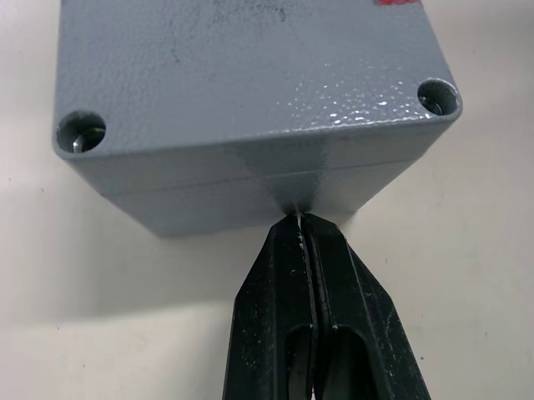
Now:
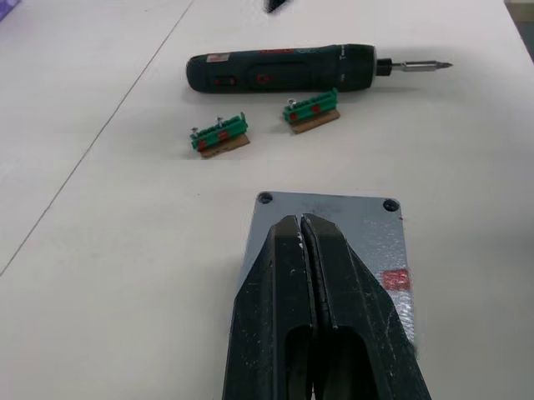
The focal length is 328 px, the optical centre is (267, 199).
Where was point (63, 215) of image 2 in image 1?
out of view
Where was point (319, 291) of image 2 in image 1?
on the gripper
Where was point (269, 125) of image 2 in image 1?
out of view
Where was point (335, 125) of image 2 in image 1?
out of view
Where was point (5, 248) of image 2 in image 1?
out of view
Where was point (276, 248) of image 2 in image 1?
on the gripper
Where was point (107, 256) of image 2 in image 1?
out of view
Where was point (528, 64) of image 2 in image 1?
out of view
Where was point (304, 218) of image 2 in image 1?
on the gripper
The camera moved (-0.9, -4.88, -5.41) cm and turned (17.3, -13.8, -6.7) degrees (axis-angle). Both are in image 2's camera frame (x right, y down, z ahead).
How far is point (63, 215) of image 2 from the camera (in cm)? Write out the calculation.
Same point in image 1: out of view, so can't triangulate
Estimated depth ≈ 23.8 cm
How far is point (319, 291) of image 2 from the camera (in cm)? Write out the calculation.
Same point in image 1: it moves with the camera, so can't triangulate
Estimated depth ≈ 6.2 cm
